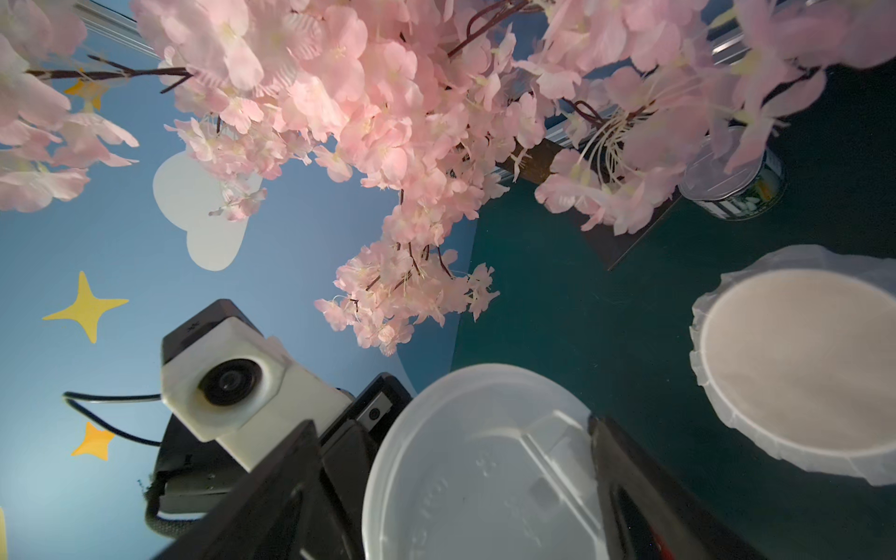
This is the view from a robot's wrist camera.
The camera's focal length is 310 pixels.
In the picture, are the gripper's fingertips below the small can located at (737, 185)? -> Yes.
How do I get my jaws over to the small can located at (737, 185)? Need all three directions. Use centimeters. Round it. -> 28 cm right, then 2 cm up, then 25 cm forward.
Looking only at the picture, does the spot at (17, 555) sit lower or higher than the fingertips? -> Lower.
